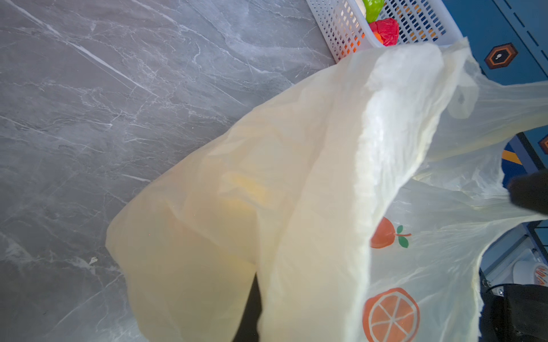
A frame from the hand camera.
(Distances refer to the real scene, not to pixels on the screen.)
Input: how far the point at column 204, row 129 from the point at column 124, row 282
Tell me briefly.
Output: Roughly 198mm in a straight line.
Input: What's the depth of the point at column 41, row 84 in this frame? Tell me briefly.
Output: Looks like 243mm.
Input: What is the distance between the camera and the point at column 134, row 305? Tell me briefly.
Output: 200mm or so.
